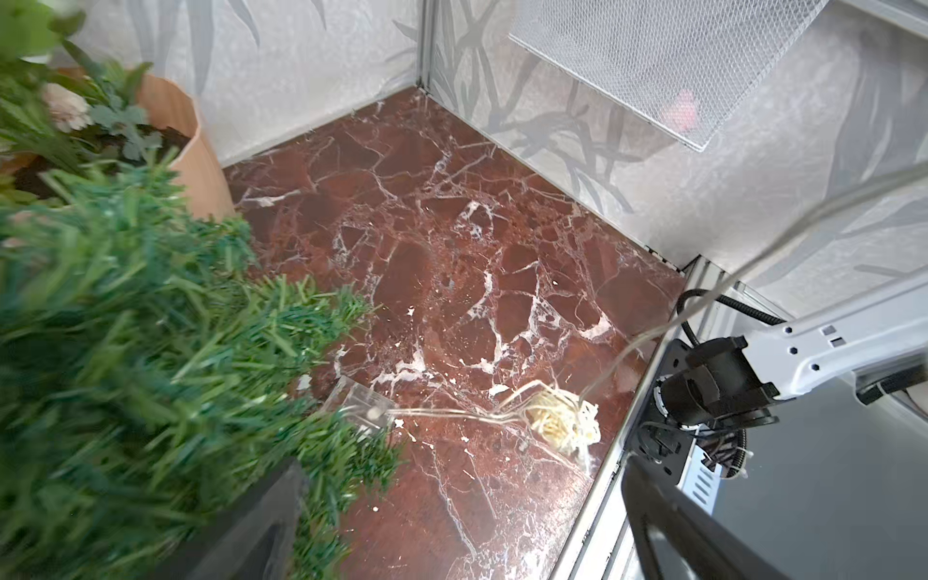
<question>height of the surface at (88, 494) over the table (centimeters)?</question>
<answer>Its height is 28.4 cm.</answer>
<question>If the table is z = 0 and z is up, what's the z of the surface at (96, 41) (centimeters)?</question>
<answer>Its height is 16.6 cm.</answer>
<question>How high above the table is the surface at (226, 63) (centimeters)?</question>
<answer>Its height is 11.3 cm.</answer>
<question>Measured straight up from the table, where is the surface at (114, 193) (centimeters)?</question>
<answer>It's 29.8 cm up.</answer>
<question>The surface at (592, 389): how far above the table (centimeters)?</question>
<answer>Its height is 0.0 cm.</answer>
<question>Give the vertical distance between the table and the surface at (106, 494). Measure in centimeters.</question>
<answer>It's 28.2 cm up.</answer>
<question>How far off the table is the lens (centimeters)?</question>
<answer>The camera is at 41.7 cm.</answer>
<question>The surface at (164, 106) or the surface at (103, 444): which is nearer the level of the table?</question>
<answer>It's the surface at (164, 106).</answer>
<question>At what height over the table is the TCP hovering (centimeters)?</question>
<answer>I'd estimate 31.1 cm.</answer>
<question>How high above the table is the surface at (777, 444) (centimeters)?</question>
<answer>Its height is 0.0 cm.</answer>
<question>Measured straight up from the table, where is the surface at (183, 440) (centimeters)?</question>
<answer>It's 28.9 cm up.</answer>
